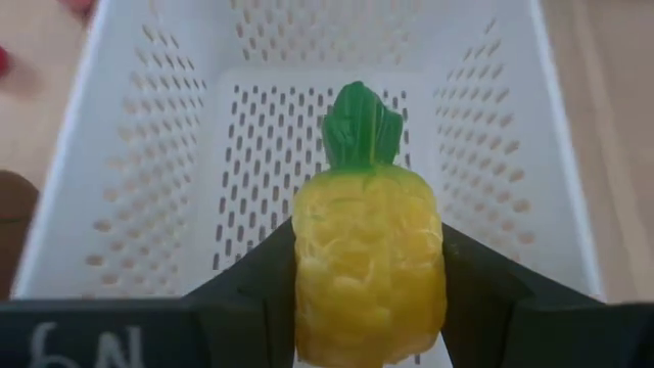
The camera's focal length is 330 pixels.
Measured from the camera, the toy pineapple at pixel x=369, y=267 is 3 inches away.
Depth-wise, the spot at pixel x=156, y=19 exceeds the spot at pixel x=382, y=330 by 2 inches.
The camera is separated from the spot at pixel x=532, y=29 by 5 inches.
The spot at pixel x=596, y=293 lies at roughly 4 inches from the camera.
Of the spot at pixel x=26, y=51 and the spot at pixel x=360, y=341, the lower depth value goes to the spot at pixel x=360, y=341.
